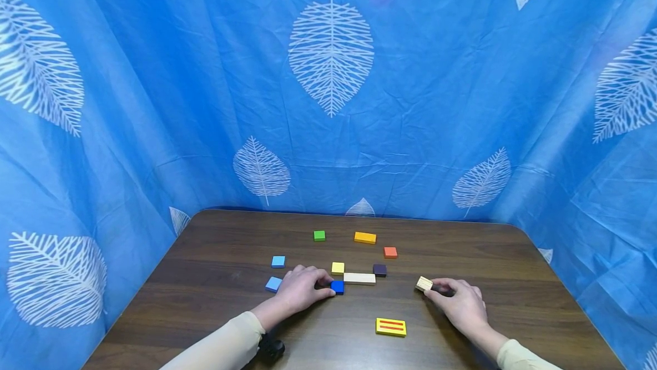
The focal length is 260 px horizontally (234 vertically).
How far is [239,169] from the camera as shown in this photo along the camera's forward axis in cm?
73.4

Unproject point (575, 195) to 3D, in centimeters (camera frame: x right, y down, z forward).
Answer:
(54.6, 2.5, 56.9)

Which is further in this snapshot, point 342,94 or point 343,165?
point 343,165

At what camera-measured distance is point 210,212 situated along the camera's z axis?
2.540 feet

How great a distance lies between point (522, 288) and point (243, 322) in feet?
2.027

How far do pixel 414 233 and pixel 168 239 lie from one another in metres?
0.673

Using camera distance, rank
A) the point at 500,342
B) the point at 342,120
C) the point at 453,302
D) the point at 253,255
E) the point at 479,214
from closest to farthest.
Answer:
1. the point at 500,342
2. the point at 453,302
3. the point at 342,120
4. the point at 253,255
5. the point at 479,214

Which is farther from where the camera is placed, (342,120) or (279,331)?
(342,120)

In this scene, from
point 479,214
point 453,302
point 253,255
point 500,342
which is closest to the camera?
point 500,342

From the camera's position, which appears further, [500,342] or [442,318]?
[442,318]

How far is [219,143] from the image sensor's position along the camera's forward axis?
69.0cm

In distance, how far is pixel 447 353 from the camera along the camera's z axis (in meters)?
0.491

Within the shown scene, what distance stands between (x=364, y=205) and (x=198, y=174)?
0.507 meters

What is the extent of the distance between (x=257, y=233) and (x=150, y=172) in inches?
12.45

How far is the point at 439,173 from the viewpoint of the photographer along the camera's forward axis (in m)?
0.692

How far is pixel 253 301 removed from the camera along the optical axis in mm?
579

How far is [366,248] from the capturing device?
70.2 cm

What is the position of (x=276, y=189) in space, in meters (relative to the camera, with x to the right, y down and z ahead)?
(-0.152, 0.014, 0.770)

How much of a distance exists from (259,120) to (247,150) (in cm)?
10.4

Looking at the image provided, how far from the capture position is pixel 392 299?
58.1 centimetres

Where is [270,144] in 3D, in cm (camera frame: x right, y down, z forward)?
(-14.8, -11.4, 66.4)

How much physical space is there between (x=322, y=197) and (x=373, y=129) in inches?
10.76

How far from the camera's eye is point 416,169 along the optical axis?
70.6cm
